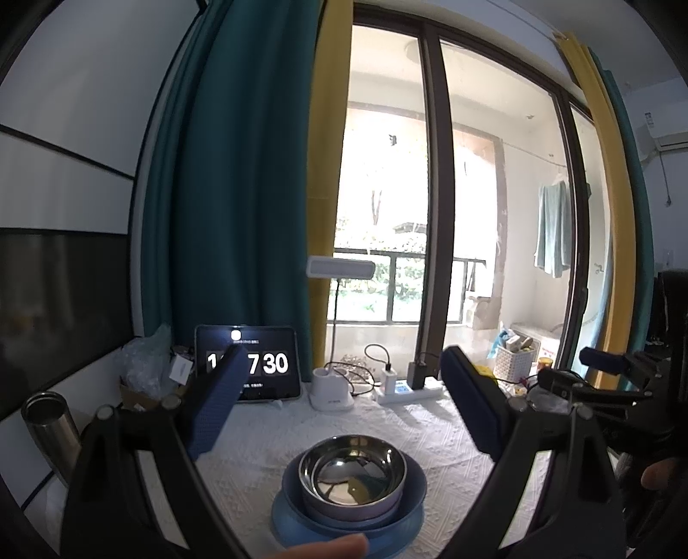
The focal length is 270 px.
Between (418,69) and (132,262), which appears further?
(418,69)

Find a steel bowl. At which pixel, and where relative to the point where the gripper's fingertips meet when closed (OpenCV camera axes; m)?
(353, 473), offset (0.012, 0.186, 0.106)

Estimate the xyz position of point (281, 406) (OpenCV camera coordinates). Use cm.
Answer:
(-13.7, 28.9, 53.1)

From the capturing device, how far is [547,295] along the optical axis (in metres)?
1.74

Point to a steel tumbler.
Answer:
[50, 430]

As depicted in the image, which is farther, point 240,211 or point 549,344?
point 549,344

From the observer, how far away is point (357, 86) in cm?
74.3

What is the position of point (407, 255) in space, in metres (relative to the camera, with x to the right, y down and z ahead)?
(0.223, -0.077, 0.887)

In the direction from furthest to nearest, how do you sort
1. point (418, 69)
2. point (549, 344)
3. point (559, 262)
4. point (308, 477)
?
1. point (549, 344)
2. point (559, 262)
3. point (418, 69)
4. point (308, 477)

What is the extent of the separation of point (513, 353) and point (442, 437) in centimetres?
33.8

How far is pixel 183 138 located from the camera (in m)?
0.50

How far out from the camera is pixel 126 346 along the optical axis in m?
0.37

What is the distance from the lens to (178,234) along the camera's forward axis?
0.55 m

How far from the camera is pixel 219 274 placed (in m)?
0.57

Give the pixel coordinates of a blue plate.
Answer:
(288, 523)

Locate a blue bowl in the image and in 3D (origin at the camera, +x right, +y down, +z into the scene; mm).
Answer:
[411, 495], at (79, 249, 218)

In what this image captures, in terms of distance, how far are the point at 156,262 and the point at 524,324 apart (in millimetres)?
2771

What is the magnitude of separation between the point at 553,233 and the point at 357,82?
5.680 ft

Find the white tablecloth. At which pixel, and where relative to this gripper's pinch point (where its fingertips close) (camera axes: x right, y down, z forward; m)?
(434, 434), offset (0.193, 0.292, 0.323)

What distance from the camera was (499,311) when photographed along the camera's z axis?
6.729 feet

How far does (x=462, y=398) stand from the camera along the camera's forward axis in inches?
3.42

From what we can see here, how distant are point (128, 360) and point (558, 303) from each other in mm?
2419
